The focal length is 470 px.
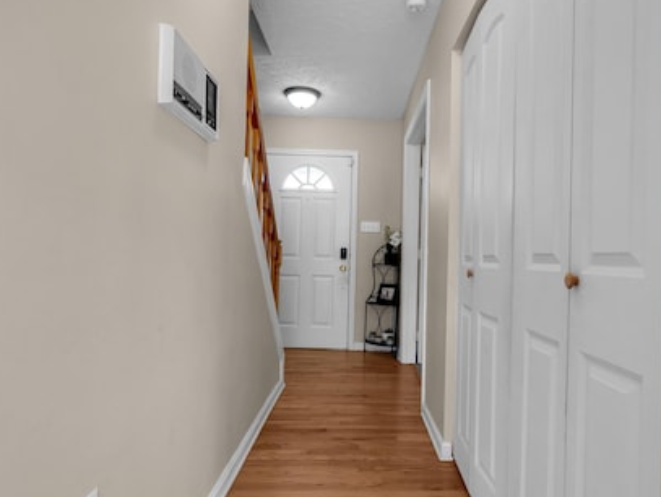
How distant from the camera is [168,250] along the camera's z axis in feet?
4.72

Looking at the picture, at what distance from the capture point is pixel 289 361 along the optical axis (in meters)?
4.68

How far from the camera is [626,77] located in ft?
2.82

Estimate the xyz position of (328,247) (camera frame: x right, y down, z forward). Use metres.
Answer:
(0.00, 0.00, 5.41)

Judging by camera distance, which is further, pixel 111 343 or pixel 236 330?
pixel 236 330

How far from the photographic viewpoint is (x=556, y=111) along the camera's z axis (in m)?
1.19

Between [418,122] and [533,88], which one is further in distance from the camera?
[418,122]

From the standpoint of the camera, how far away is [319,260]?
17.8ft

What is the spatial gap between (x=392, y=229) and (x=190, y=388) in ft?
13.0

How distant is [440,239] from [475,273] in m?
0.67

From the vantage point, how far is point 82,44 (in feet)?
3.23

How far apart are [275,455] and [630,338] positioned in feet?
6.62

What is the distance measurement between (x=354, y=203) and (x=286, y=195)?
2.57 feet

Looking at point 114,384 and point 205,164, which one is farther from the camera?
point 205,164

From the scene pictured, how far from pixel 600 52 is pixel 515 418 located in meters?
1.06

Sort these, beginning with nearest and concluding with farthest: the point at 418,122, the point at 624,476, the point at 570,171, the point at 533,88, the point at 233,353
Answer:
the point at 624,476, the point at 570,171, the point at 533,88, the point at 233,353, the point at 418,122

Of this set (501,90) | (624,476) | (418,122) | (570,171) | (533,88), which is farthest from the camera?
(418,122)

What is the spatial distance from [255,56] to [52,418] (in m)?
3.45

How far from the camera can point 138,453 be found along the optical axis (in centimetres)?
123

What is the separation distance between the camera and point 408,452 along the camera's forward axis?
246 centimetres

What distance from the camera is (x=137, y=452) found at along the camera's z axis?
4.02 ft

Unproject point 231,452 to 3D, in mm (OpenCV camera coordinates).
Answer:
(-443, 931, 2143)

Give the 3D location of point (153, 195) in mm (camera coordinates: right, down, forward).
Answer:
(-482, -143, 1341)
